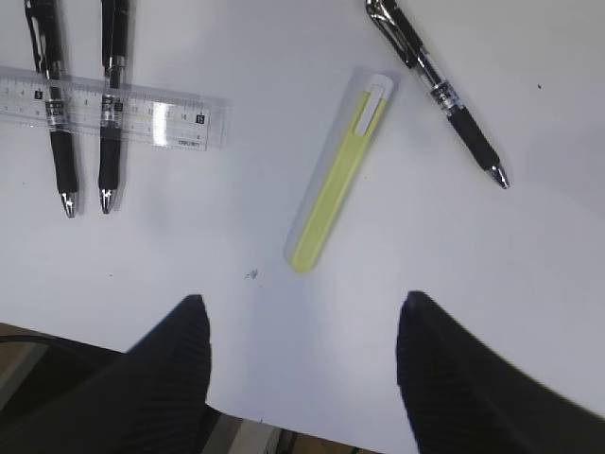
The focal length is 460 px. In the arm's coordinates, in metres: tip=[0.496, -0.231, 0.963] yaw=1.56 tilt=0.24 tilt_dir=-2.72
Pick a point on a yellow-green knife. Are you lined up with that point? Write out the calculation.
Yellow-green knife: at (341, 180)
Where the gripper would land: (322, 193)
Error right in the image ≈ 0.012 m
Error up in the image ≈ 0.008 m
Image right, in the arm's axes = (cos(yaw), sin(yaw)) = (cos(1.56), sin(1.56)) = (0.011, 1.000)
Image up, in the arm's axes = (-sin(yaw), cos(yaw)) = (-1.000, 0.011)
Move = error right * image right + error up * image up = 0.012 * (0.011, 1.000) + 0.008 * (-1.000, 0.011) = (-0.008, 0.012) m
Goal = tip + move = (0.496, -0.231) + (-0.008, 0.012) = (0.488, -0.219) m
Distance to move = sqrt((-0.008)^2 + 0.012^2) = 0.014 m
Lined up (within 0.02 m)? 0.014 < 0.02, so yes
